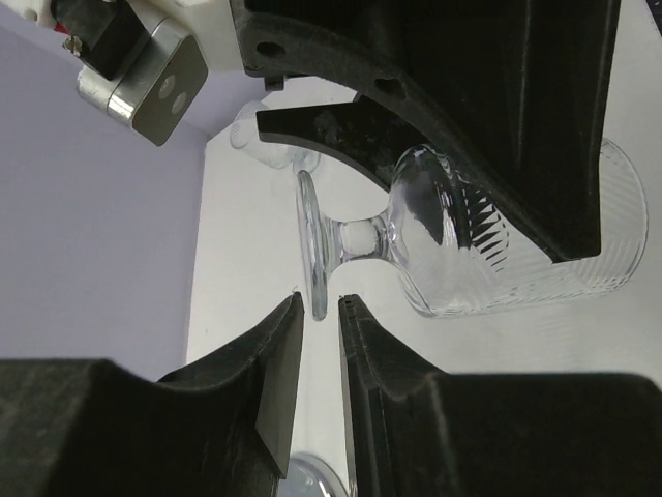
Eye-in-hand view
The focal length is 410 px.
Where along the depth axis is point (108, 44), counting from the camera?
(A) 0.26 meters (B) 0.52 meters (C) 1.04 meters (D) 0.13 meters
D
Estimate the extra distance from the camera to point (626, 331) compared with point (151, 98).
(A) 0.31 meters (B) 0.15 meters
B
Give the depth of point (100, 53) relative to the camera.
(A) 0.56 meters (B) 0.13 meters (C) 1.18 meters (D) 0.27 meters
B
Is it more than 0.05 meters from the camera to point (394, 31)?
(A) No (B) Yes
B
Work out how far point (126, 157) is from point (226, 427).
(A) 0.54 meters (B) 0.39 meters (C) 0.76 meters (D) 1.06 meters
C
